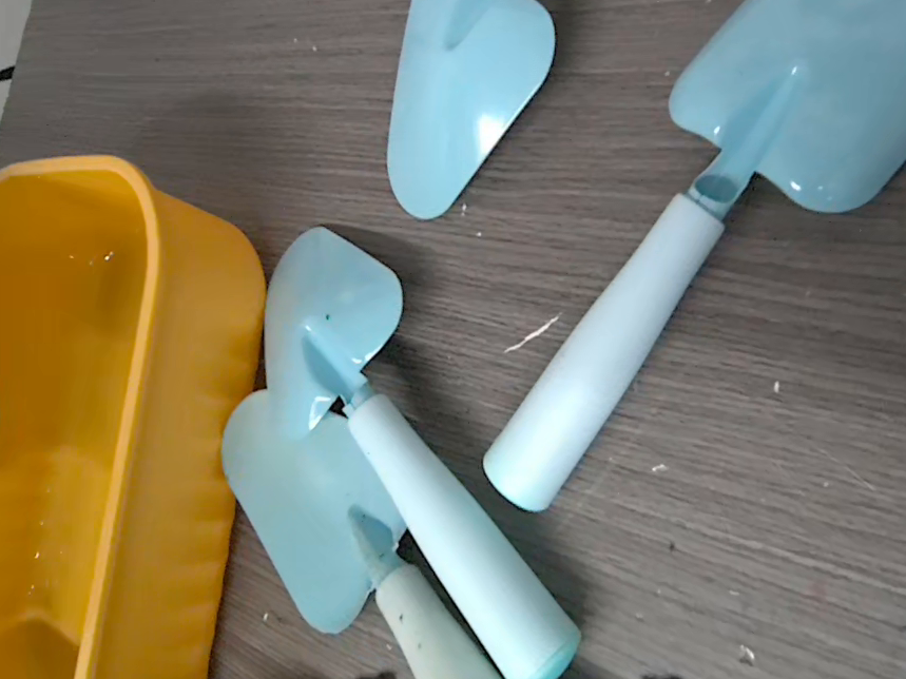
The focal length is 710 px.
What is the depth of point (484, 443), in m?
0.254
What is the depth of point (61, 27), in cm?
45.4
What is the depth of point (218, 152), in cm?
35.5
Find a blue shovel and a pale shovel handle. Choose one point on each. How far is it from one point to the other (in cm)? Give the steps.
Blue shovel: pixel (836, 65), depth ≈ 19.4 cm
Pale shovel handle: pixel (520, 623), depth ≈ 21.1 cm
Offset in the image plane ≈ 17.3 cm
Depth offset = 21.1 − 19.4 = 1.7 cm
Straight-line distance = √(offset in the image plane² + depth offset²) = √(17.3² + 1.7²) = 17.4 cm
